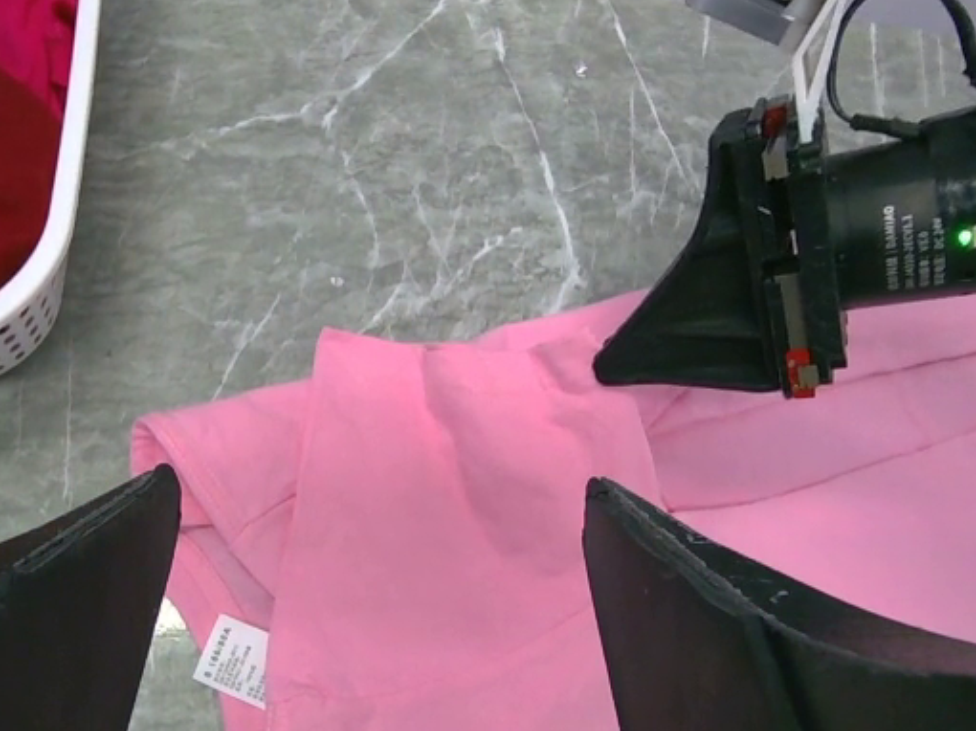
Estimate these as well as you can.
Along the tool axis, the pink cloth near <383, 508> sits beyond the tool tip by 4.5 in.
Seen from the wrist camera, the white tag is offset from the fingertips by 2.9 in left.
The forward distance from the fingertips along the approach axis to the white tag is 1.5 in.
